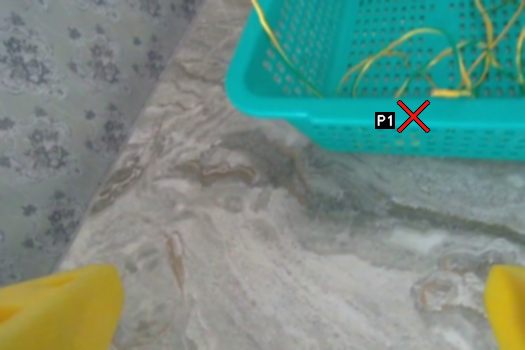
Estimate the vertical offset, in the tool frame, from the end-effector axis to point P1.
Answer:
9 mm up
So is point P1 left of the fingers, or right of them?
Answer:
right
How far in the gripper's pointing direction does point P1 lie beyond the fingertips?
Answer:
101 mm
